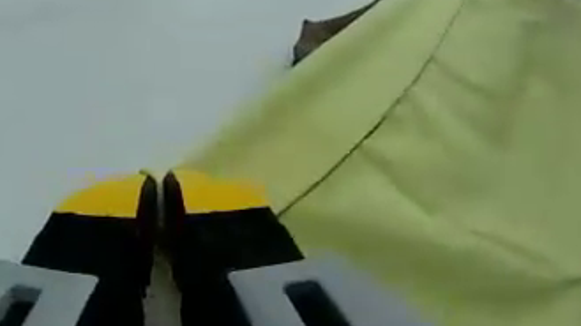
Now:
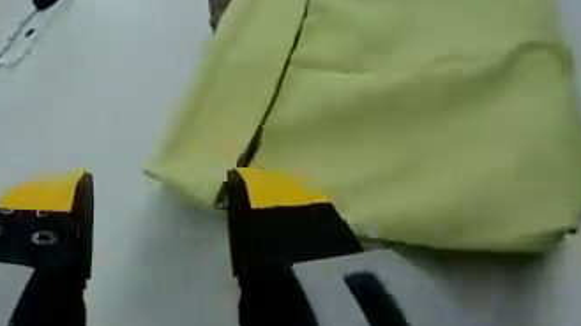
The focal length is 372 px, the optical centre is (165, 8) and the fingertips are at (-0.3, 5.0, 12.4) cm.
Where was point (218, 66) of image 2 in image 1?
[289, 109]
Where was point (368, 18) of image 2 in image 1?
[456, 147]
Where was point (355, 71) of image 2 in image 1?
[414, 198]
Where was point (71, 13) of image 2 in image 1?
out of view
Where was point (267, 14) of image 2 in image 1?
[363, 80]
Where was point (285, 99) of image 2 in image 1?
[334, 185]
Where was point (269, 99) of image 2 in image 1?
[320, 175]
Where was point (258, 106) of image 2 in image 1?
[306, 177]
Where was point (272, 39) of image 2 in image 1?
[355, 111]
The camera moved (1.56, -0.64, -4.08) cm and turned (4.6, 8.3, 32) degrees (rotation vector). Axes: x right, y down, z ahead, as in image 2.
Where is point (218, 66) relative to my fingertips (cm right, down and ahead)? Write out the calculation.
Same point in image 1: (289, 109)
Lens distortion: too large to triangulate
Estimated depth ~ 18.4 cm
Right of the camera = (x - centre x) * depth / focal length = (218 - 165) * 18.4 / 372 = 2.6 cm
Down from the camera = (y - centre y) * depth / focal length = (66 - 8) * 18.4 / 372 = 2.9 cm
Offset = (right, down, depth) - fingertips = (2.6, 2.9, 18.4) - (-0.3, 5.0, 12.4) = (2.9, -2.1, 6.0) cm
Would the fingertips close on that exact spot? no
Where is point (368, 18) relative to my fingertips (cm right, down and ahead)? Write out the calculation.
Same point in image 1: (456, 147)
Lens distortion: too large to triangulate
Estimated depth ~ 16.4 cm
Right of the camera ~ 10.0 cm
Down from the camera ~ 0.5 cm
Offset = (right, down, depth) - fingertips = (10.0, 0.5, 16.4) - (-0.3, 5.0, 12.4) = (10.3, -4.5, 4.0) cm
Would the fingertips close on that exact spot? no
